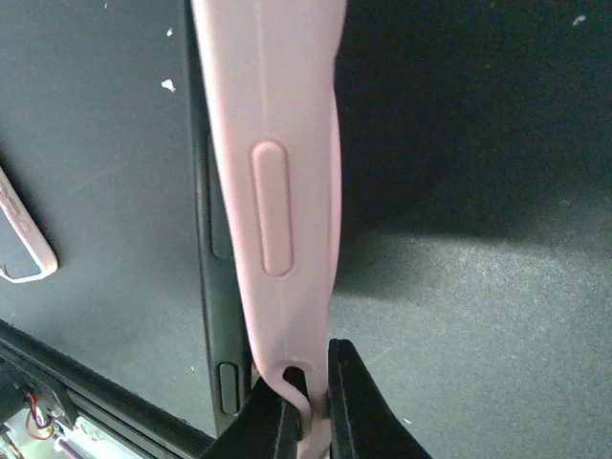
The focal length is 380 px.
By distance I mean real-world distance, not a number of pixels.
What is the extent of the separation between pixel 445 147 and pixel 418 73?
0.066ft

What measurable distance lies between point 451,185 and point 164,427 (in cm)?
29.9

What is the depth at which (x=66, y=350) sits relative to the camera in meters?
0.332

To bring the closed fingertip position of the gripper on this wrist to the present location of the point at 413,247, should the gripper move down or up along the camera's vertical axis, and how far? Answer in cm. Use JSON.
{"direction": "up", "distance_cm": 2.8}

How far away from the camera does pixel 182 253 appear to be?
17.7 cm

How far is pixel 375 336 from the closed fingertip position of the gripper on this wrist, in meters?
0.050

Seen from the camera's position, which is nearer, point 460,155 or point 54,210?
point 460,155

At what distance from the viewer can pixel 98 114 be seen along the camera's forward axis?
0.164m

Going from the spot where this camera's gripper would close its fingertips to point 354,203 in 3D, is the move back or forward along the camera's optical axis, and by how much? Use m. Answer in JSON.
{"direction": "forward", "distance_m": 0.023}

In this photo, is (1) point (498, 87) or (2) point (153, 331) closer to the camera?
(1) point (498, 87)

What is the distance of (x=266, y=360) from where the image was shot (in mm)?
62

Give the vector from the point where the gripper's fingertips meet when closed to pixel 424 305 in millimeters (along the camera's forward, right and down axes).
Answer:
(26, 37, -9)

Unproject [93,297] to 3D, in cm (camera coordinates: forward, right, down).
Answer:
(25.1, -14.1, 4.5)

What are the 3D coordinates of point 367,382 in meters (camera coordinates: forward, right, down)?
(0.069, 0.012, 0.028)

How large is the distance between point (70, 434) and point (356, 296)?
0.470 meters

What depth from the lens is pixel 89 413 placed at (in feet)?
1.246

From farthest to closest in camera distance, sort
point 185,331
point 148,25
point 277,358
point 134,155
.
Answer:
point 185,331 → point 134,155 → point 148,25 → point 277,358

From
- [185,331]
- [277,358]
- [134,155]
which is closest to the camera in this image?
[277,358]

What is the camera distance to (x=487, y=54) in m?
0.084

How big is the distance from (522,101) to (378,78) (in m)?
0.035

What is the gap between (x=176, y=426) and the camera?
0.282 metres

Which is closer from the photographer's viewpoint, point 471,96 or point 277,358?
point 277,358

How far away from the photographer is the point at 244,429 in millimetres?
55

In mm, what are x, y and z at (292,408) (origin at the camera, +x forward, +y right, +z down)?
(67, -2, 32)

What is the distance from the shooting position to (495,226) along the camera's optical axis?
0.328 ft
